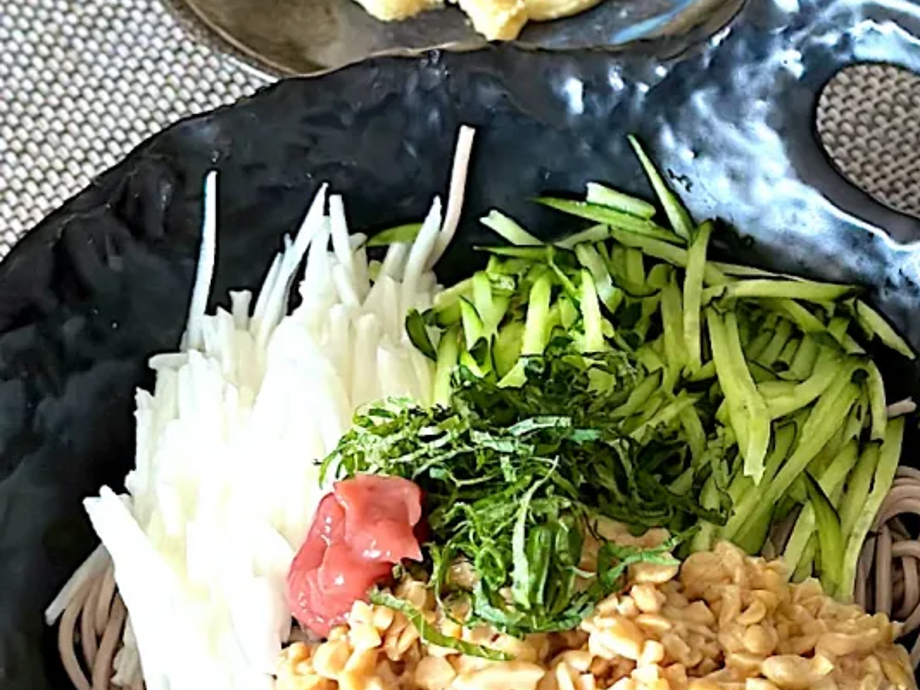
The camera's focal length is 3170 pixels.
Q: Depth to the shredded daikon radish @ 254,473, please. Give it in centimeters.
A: 56.9 cm
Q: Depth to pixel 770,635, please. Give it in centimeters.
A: 53.7 cm
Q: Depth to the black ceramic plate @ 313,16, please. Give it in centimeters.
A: 67.8 cm
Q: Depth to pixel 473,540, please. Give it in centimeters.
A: 53.7 cm
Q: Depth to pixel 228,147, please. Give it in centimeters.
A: 57.8 cm
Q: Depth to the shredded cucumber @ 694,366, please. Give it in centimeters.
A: 58.9 cm
